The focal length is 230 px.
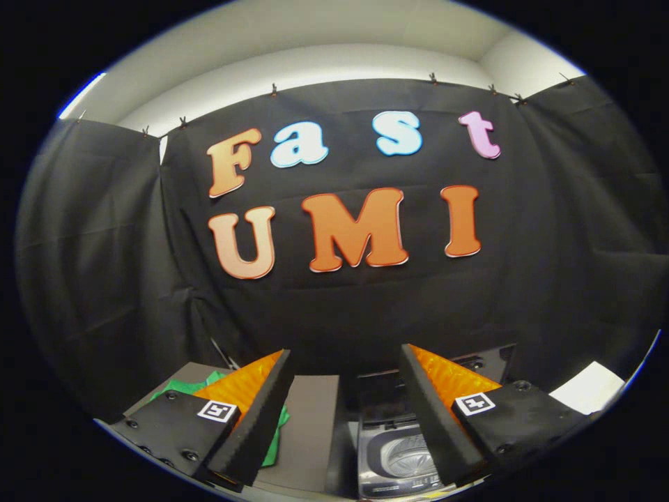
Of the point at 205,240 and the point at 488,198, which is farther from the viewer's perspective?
the point at 205,240

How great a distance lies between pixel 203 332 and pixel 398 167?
1.29m

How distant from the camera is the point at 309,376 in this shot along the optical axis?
417 millimetres

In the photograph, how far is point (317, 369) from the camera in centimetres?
97.8

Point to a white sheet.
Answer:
[589,387]

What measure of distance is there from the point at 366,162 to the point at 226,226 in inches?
27.27

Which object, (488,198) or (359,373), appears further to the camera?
(359,373)

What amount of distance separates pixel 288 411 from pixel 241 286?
2.597 ft

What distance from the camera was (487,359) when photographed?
38.1cm

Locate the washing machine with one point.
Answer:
(397, 450)

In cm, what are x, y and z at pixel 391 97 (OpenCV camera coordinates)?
(26.2, -86.0, 83.7)

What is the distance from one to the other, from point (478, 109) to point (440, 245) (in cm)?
88.9

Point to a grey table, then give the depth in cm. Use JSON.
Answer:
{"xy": [310, 425], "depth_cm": 26.0}

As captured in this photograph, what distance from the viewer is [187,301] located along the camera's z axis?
0.94 meters

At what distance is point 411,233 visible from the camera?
866 mm

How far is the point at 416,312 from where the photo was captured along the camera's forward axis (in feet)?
2.89

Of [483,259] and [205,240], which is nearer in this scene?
[483,259]

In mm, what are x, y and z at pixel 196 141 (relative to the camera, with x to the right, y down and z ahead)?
(-773, -708, 965)

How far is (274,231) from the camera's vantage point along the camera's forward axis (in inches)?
37.02

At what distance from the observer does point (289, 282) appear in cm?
95.4

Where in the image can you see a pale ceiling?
(310, 25)
